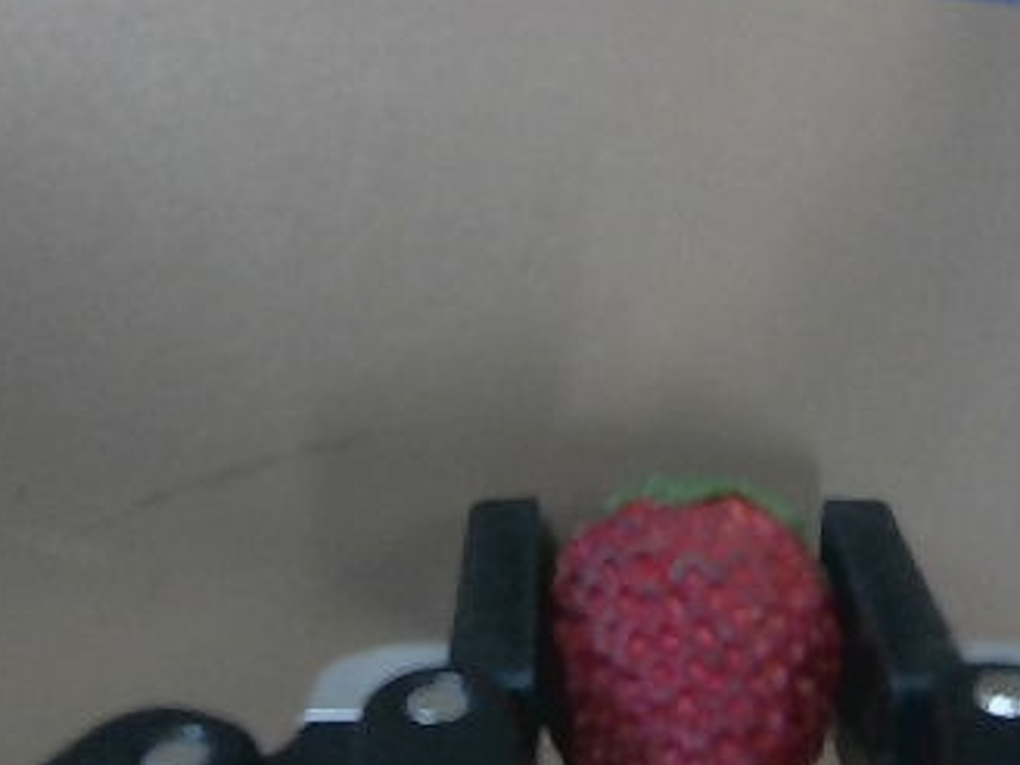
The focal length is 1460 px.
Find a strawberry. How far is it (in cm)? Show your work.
Position in the image: (695, 620)
Opposite edges: (564, 676), (834, 676)
Span in pixels = 834 − 564 = 270 px
Real span ≈ 2.4 cm
Distance from the camera = focal length × real span ÷ span in pixels = 1460 × 2.4 ÷ 270 = 13.0 cm
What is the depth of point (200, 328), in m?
0.146
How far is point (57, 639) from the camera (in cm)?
15.4
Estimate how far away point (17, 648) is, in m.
0.154
